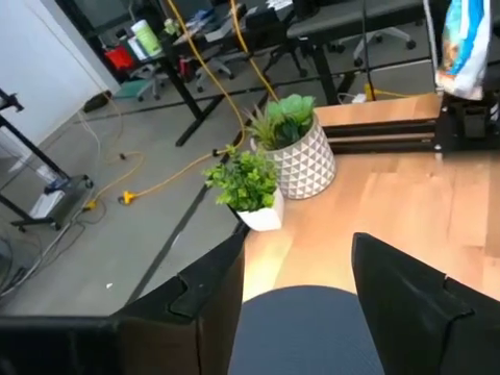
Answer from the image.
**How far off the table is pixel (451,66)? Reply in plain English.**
Its height is 16.2 centimetres.

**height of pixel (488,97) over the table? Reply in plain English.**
Its height is 10.0 centimetres.

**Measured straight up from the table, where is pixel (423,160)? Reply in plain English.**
Its height is 0.0 centimetres.

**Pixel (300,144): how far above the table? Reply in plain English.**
It's 11.5 centimetres up.

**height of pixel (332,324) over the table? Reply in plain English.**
It's 0.0 centimetres up.

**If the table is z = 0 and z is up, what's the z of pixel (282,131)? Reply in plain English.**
Its height is 13.7 centimetres.

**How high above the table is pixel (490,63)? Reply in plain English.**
Its height is 15.6 centimetres.

